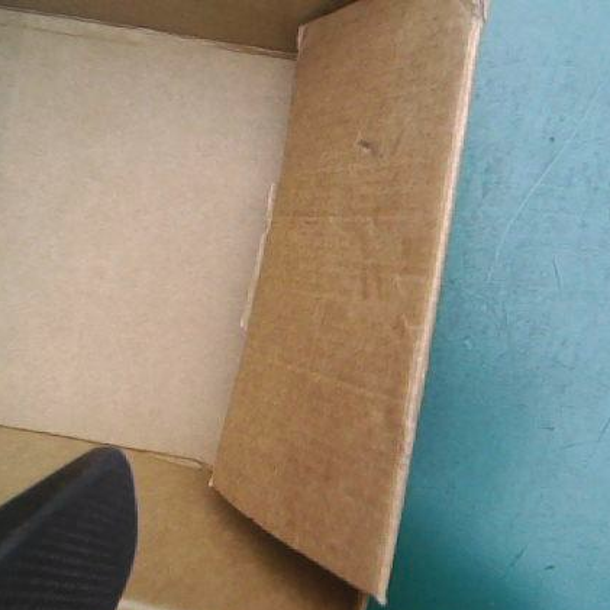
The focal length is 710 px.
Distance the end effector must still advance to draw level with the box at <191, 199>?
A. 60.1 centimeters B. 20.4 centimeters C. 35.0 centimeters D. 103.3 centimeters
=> B
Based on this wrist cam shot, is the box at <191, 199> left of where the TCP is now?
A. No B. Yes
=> B
